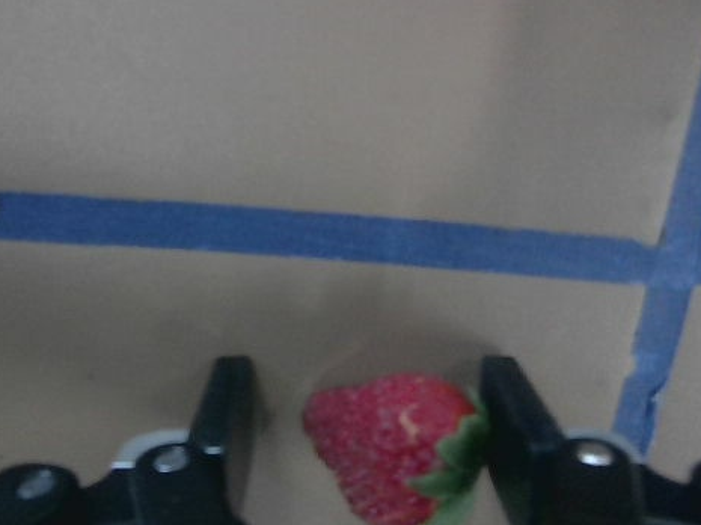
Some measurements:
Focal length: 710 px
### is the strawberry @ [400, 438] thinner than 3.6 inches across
yes

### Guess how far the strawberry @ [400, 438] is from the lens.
roughly 5.2 inches

